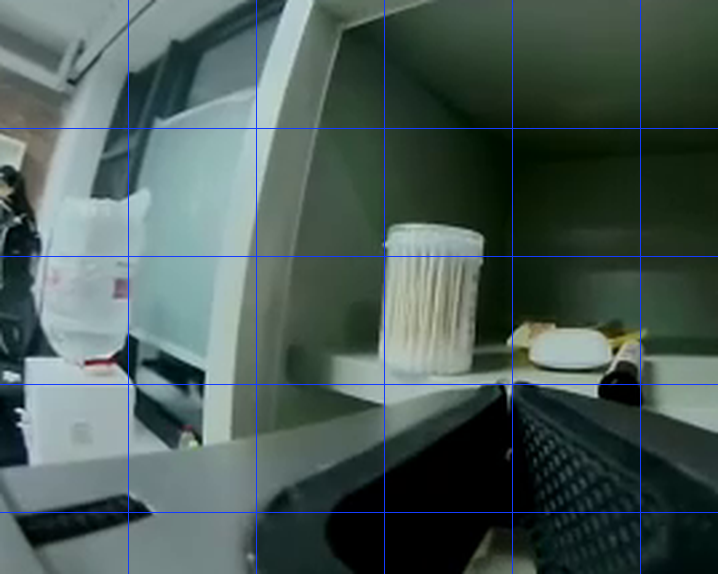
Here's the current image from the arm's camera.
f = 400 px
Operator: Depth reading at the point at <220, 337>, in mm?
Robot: 236 millimeters.
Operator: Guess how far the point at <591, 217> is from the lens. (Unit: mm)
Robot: 458 millimeters.
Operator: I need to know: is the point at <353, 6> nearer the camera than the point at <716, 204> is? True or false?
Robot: True.
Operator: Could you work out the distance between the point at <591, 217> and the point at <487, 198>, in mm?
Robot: 144 millimeters.
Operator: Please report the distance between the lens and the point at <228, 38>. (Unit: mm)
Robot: 2308 millimeters.
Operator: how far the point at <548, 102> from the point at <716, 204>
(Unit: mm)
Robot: 258 millimeters.
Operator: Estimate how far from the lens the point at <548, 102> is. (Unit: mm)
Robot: 332 millimeters.
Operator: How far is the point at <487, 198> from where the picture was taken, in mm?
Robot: 476 millimeters.
